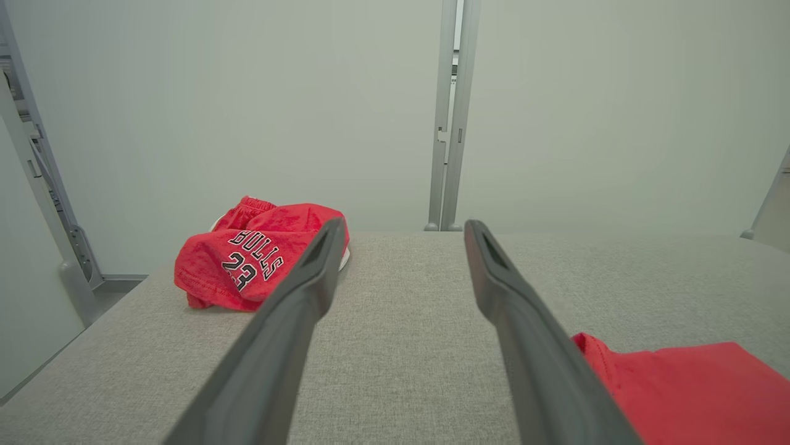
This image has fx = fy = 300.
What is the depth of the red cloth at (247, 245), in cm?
33.1
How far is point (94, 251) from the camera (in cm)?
84.6
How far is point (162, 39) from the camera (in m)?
0.657
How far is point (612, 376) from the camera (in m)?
0.213
